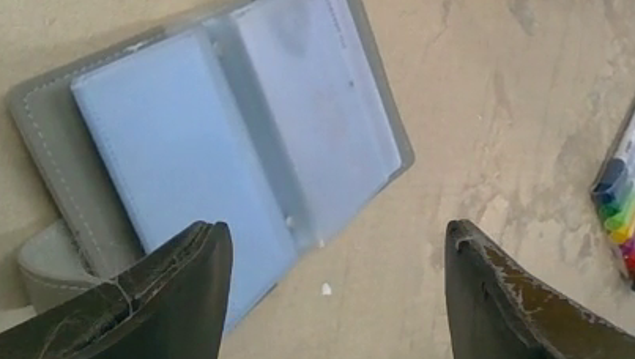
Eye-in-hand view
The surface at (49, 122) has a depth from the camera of 20 centimetres.
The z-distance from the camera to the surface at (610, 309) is 48 centimetres.
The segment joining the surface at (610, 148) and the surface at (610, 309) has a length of 12 centimetres.
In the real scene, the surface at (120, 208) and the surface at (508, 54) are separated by 26 centimetres, point to point.
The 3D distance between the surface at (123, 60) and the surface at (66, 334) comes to 14 centimetres.
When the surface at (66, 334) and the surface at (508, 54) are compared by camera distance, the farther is the surface at (508, 54).
